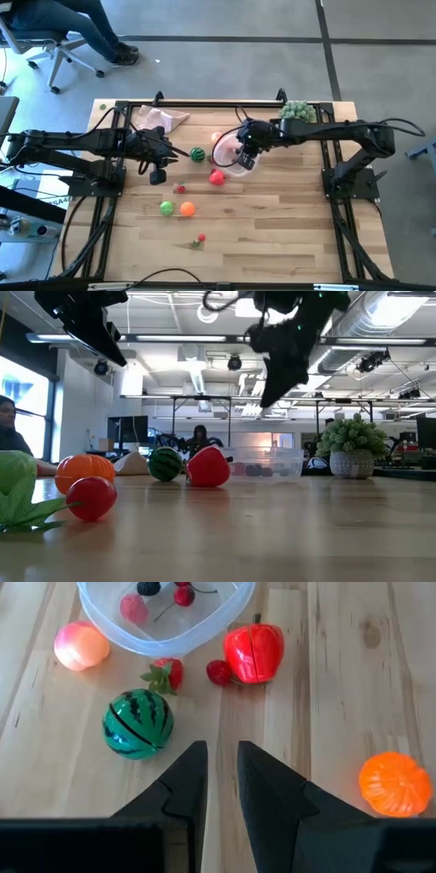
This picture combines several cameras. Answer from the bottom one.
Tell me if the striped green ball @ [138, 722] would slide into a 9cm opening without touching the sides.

yes

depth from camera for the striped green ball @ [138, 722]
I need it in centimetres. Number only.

25

